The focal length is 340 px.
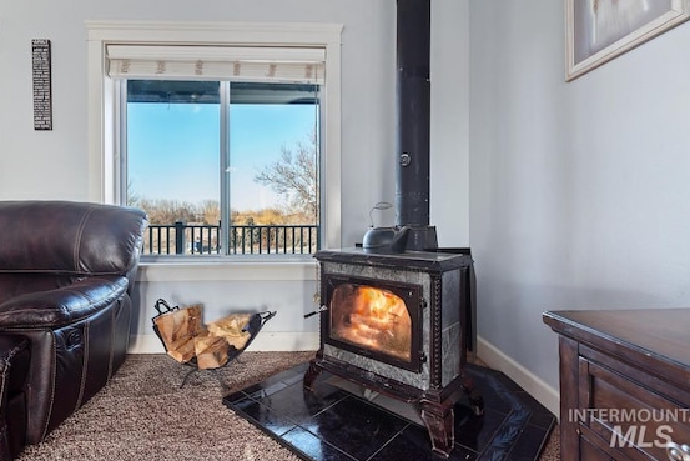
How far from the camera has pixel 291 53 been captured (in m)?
2.30

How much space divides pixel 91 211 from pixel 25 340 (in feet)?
2.79

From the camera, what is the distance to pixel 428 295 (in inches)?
54.1

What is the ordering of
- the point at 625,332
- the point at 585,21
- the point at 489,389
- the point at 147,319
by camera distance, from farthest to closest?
the point at 147,319 > the point at 489,389 > the point at 585,21 > the point at 625,332

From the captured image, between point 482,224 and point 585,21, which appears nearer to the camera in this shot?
point 585,21

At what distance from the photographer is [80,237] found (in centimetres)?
176

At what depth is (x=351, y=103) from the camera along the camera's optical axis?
2334mm

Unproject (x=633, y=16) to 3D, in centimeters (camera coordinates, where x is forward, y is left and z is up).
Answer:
(121, -100, 75)

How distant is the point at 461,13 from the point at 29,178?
3191 mm

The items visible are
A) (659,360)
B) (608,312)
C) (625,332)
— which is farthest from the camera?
(608,312)

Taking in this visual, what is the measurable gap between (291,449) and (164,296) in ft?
4.68

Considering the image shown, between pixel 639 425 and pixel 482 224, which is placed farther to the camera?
pixel 482 224

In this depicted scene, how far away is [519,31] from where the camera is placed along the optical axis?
1.85 m

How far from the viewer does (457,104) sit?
2.37 metres

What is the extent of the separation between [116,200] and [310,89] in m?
1.63

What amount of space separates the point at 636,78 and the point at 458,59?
1.32m

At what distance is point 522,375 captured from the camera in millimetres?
1882

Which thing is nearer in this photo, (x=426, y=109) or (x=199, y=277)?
(x=426, y=109)

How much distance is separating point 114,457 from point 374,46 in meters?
2.66

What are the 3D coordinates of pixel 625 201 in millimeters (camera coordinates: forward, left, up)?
(1306, -1028, 109)

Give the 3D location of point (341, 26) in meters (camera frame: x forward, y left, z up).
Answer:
(2.26, 0.03, 1.41)

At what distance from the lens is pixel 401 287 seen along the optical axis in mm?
1445

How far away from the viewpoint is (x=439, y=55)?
2.35 m
